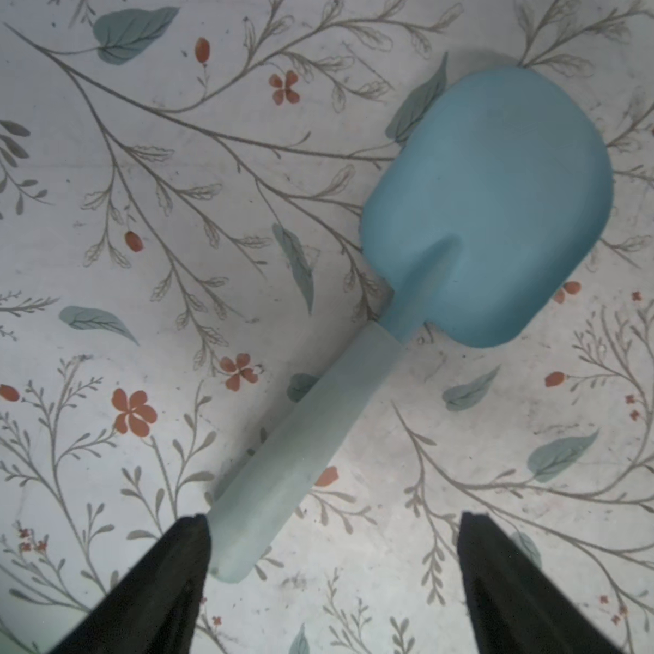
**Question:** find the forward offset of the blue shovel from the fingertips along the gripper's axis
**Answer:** 3.0 in

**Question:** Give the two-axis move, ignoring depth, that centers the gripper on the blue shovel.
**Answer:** 2.3 in right and 2.5 in up

